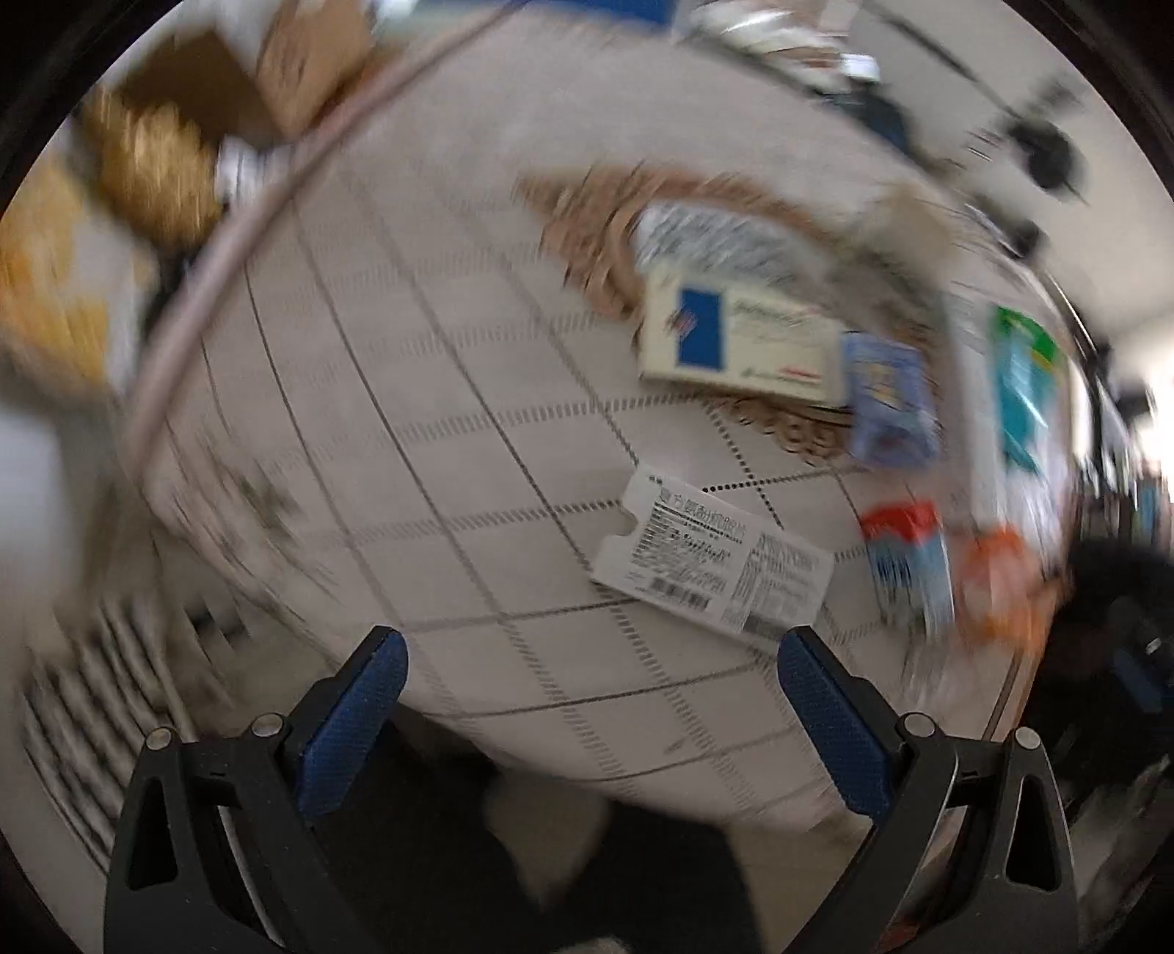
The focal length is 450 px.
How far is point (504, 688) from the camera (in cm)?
21.6
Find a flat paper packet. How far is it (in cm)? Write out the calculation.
Position in the image: (712, 566)
Endpoints: (690, 621), (741, 509)
Span in the image = √((741 − 690)² + (621 − 509)²) = 123 px
Real span ≈ 6.5 cm
Distance = focal length × real span / span in the image = 450 × 6.5 / 123 = 23.8 cm
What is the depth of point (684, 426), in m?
0.23
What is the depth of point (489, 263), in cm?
23.5
